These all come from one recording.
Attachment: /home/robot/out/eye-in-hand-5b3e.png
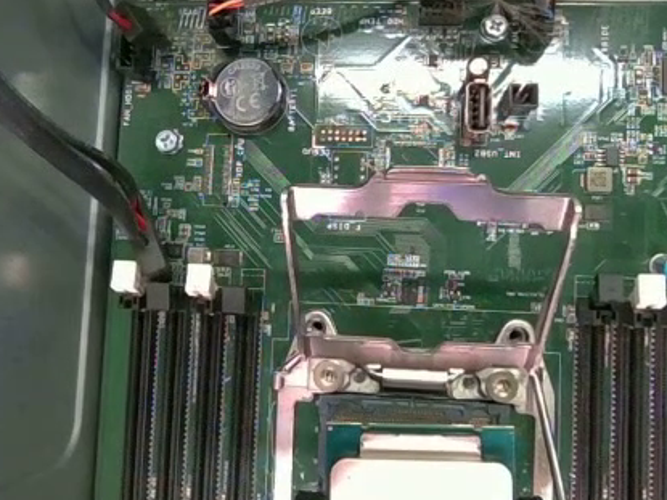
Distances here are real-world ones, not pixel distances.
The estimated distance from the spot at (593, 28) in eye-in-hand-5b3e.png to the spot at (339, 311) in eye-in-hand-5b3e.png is 4.2 inches.
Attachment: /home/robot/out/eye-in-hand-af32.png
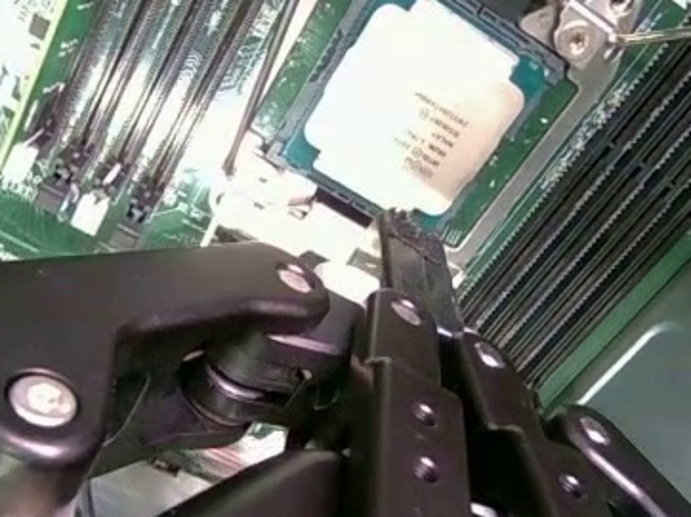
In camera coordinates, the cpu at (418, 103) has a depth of 7.3 inches.
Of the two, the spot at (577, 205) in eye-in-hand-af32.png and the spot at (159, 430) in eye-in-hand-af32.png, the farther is the spot at (577, 205) in eye-in-hand-af32.png.
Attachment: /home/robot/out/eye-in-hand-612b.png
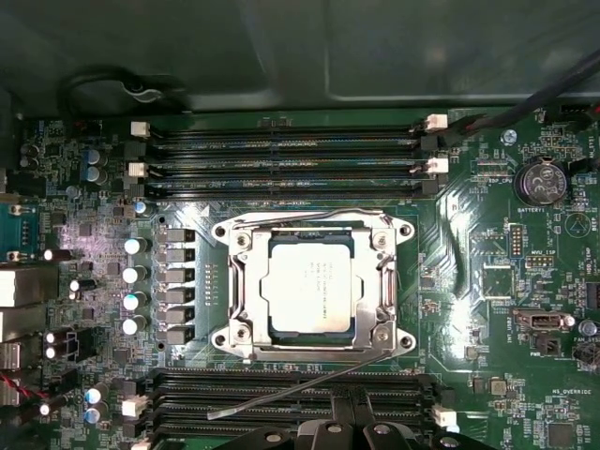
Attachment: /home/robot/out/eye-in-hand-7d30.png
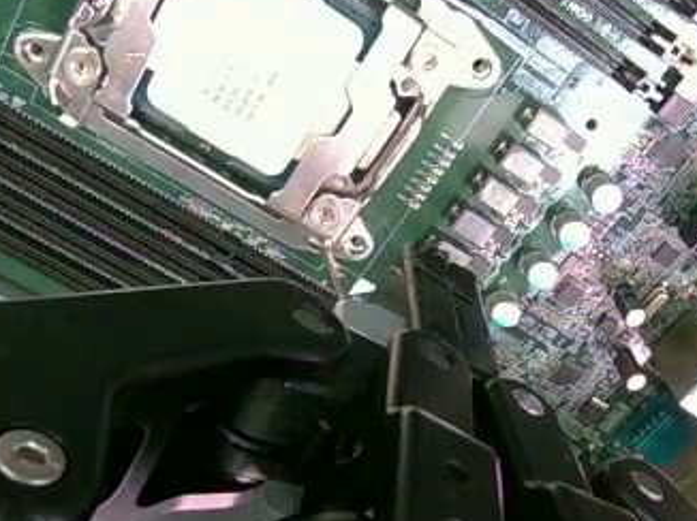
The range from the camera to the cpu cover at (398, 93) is 8.5 inches.
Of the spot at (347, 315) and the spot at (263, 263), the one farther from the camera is the spot at (263, 263).
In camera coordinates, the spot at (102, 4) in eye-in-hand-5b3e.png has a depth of 7.0 inches.
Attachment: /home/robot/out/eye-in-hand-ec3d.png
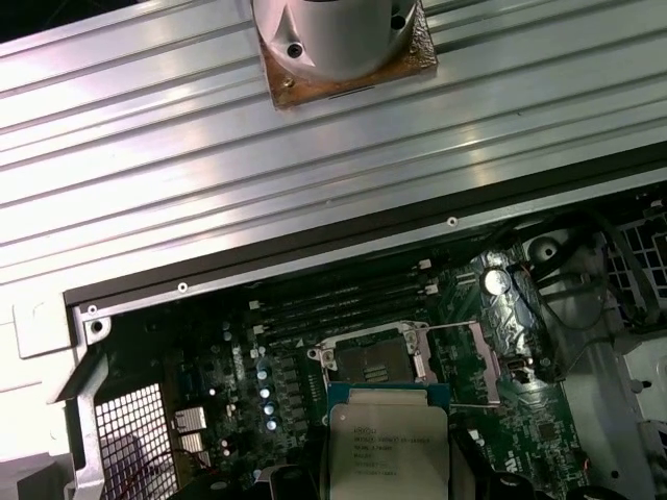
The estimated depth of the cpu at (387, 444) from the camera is 5.8 inches.
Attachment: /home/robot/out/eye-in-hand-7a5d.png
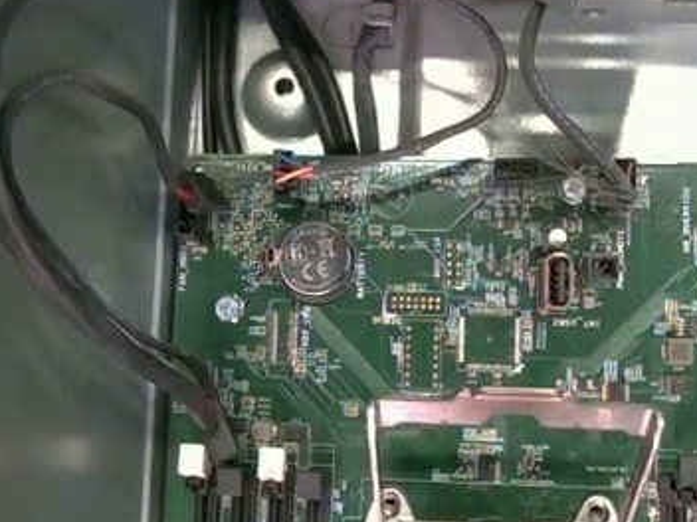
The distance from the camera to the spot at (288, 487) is 8.2 inches.
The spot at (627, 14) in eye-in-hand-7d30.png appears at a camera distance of 8.1 inches.
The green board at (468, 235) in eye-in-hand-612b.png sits 7.4 inches from the camera.
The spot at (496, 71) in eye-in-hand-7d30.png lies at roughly 8.4 inches from the camera.
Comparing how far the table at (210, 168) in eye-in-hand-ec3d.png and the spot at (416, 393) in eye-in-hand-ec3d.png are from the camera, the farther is the table at (210, 168) in eye-in-hand-ec3d.png.
